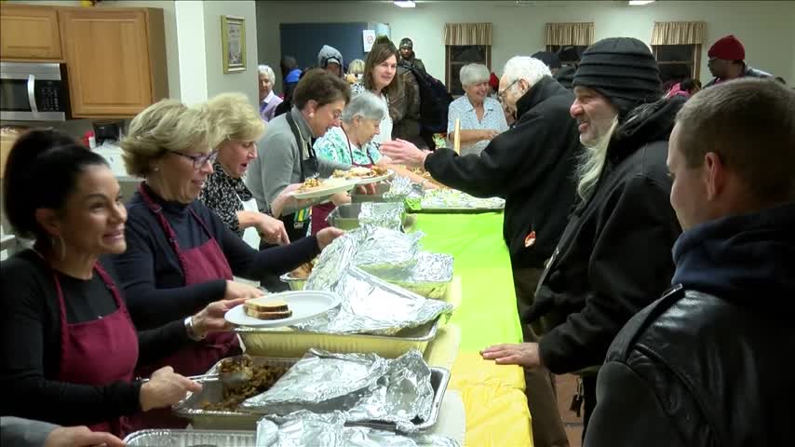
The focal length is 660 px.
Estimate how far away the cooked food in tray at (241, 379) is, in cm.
123.9
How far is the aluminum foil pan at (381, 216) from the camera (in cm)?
248.6
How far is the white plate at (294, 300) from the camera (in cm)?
137.3
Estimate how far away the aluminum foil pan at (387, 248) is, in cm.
186.8
